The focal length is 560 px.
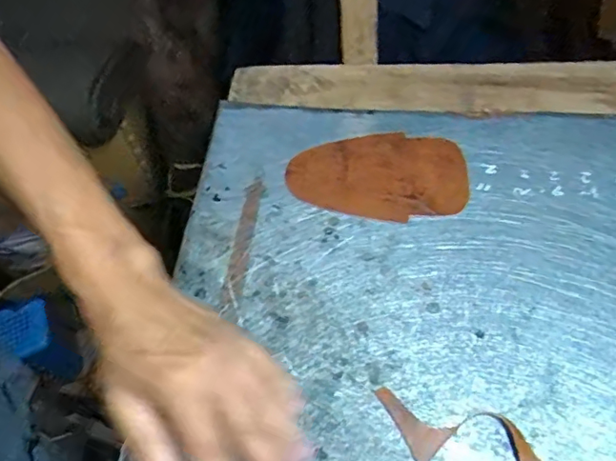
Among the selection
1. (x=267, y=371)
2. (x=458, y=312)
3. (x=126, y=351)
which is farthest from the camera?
(x=458, y=312)

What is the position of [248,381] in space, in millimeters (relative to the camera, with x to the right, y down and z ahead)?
(-37, 93, 344)

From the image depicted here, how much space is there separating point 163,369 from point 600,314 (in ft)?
1.059

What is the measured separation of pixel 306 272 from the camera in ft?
1.522

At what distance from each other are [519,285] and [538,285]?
1.5cm

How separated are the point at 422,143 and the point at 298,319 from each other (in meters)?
0.214

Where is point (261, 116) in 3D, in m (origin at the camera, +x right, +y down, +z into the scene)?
(-0.048, -0.118, 0.576)

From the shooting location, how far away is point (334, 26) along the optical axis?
2.007 feet

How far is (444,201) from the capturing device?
490mm

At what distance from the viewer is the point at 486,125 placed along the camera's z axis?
0.547 metres

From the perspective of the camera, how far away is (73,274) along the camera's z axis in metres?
0.346

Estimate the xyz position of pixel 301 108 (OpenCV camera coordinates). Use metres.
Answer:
(-0.006, -0.128, 0.583)

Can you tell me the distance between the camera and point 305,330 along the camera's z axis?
0.435 metres

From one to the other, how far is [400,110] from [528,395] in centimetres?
31.1

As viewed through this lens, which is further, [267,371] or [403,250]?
[403,250]

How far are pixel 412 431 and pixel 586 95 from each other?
395 millimetres

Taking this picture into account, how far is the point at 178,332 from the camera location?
0.338 meters

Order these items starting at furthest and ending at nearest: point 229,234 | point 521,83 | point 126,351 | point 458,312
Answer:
1. point 521,83
2. point 229,234
3. point 458,312
4. point 126,351

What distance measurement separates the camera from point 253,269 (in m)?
0.469

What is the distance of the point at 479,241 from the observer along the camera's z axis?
47.3 cm

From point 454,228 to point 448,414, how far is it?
0.165 m

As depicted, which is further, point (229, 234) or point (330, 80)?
point (330, 80)
